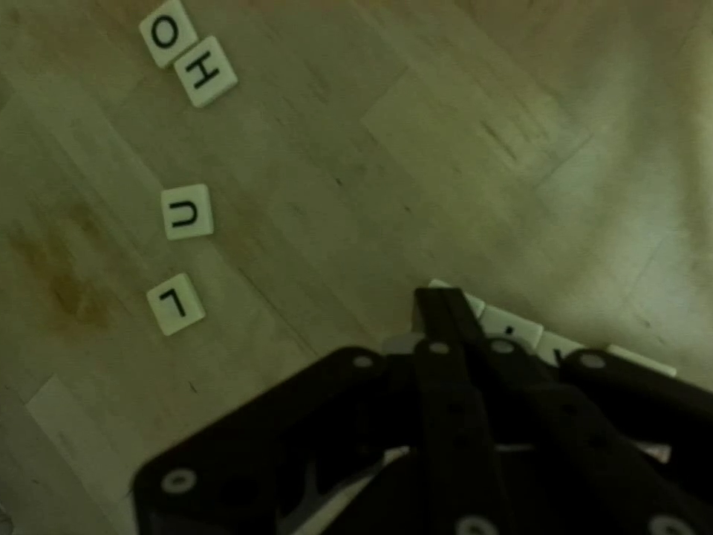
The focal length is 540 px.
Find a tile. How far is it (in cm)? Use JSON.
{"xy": [203, 67], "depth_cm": 19.7}
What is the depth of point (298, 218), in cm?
19.3
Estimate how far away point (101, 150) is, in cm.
21.6
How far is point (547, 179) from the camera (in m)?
0.167
